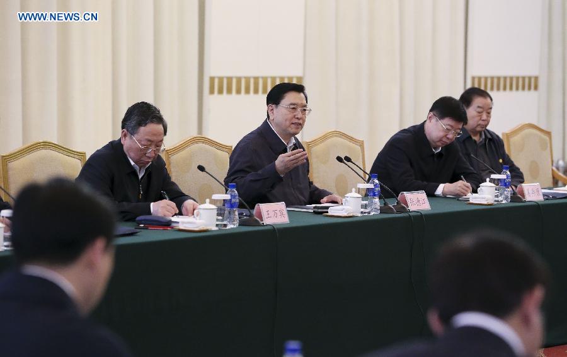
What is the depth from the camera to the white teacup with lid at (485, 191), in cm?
756.6
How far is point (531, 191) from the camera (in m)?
7.76
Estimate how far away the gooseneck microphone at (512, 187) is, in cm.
759.3
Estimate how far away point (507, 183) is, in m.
7.71
